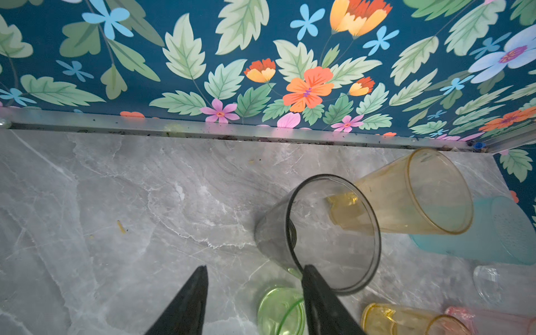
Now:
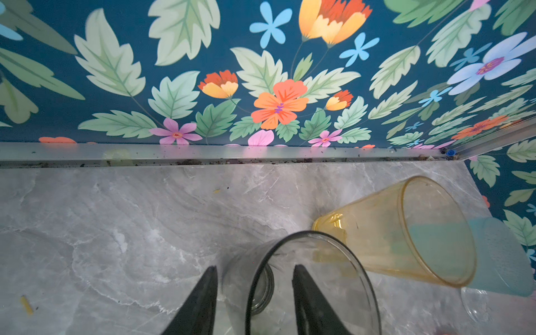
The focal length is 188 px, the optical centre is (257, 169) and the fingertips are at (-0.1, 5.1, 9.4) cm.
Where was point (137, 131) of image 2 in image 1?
[191, 109]
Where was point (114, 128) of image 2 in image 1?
[174, 106]
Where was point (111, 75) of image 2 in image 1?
[182, 62]
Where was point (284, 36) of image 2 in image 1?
[316, 30]
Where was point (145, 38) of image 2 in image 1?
[212, 33]
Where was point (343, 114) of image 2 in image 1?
[365, 99]
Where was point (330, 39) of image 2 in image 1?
[355, 32]
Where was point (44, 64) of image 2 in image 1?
[141, 54]
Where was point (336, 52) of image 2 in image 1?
[360, 43]
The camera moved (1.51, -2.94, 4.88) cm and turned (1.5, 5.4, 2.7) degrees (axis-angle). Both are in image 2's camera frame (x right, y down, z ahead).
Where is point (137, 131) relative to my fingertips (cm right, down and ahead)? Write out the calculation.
In image 1: (191, 109)
Lens distortion: small
Without the rotation = (191, 109) rotated by (-1.5, -5.4, -2.7) degrees = (168, 116)
Disparity in x = 168 − 137 = 31 px
Pixels from centre = 168 − 257 = -89 px
Depth = (focal length × move right − pixels from centre × move ahead) ÷ disparity = (188 × 1.51 − (-89) × 4.88) ÷ 31 = (283.88 − (-434.32)) ÷ 31 = 718.2 ÷ 31 = 23.2 cm
Right of the camera ≈ -14.8 cm
Down from the camera ≈ -4.4 cm
From the fingertips = (right, down, depth) − fingertips = (-14.8, -4.4, 23.2) − (-0.1, 5.1, 9.4) = (-14.7, -9.5, 13.8) cm
Between the fingers? no
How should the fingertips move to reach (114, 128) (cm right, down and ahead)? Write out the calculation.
In image 1: (174, 106)
Lens distortion: small
Without the rotation = (174, 106) rotated by (-1.5, -5.4, -2.7) degrees = (150, 113)
Disparity in x = 150 − 114 = 36 px
Pixels from centre = 150 − 257 = -107 px
Depth = (focal length × move right − pixels from centre × move ahead) ÷ disparity = (188 × 1.51 − (-107) × 4.88) ÷ 36 = (283.88 − (-522.16)) ÷ 36 = 806.04 ÷ 36 = 22.4 cm
Right of the camera ≈ -17.1 cm
Down from the camera ≈ -4.5 cm
From the fingertips = (right, down, depth) − fingertips = (-17.1, -4.5, 22.4) − (-0.1, 5.1, 9.4) = (-17.0, -9.6, 13.0) cm
Between the fingers? no
